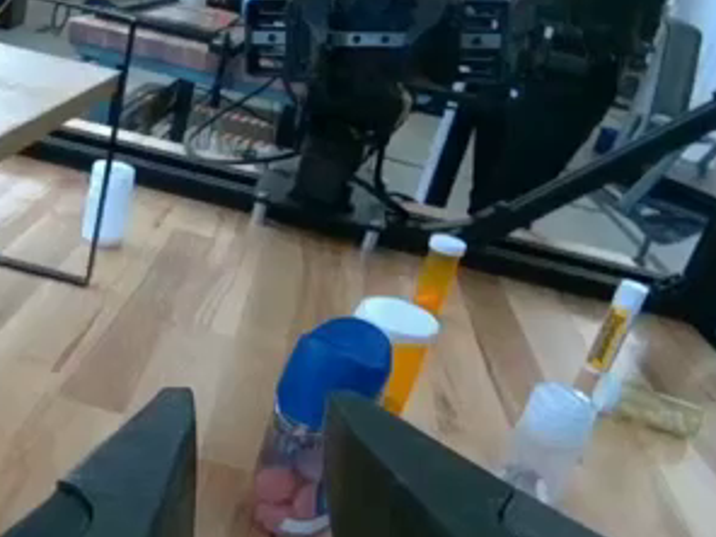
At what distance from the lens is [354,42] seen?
626mm

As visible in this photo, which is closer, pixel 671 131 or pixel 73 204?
pixel 73 204

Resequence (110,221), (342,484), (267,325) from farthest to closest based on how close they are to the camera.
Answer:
(110,221)
(267,325)
(342,484)

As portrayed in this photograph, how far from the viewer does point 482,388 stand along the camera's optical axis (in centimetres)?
54.7

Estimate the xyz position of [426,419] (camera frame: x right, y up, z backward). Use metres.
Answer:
(0.039, -0.091, -0.486)

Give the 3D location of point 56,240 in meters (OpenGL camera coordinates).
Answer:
(-0.228, 0.022, -0.566)

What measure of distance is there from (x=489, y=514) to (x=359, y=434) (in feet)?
0.07

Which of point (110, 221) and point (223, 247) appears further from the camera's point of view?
point (223, 247)

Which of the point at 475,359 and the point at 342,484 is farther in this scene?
the point at 475,359

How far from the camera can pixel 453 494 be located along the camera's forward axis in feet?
0.25

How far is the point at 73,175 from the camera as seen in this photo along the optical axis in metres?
0.71

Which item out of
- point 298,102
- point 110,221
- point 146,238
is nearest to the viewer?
point 110,221

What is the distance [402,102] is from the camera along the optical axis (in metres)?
0.70

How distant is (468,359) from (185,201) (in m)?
0.31

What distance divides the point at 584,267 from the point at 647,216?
2860 mm

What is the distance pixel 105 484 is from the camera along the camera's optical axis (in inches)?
2.79

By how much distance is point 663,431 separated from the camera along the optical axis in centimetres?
56.7

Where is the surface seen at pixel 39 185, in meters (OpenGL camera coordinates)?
(-0.283, 0.076, -0.663)

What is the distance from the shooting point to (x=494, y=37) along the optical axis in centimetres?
60.1

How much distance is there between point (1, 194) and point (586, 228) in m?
3.32

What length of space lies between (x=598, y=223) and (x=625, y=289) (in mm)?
3308

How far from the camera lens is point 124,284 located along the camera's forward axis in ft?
1.76

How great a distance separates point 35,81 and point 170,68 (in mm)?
1678
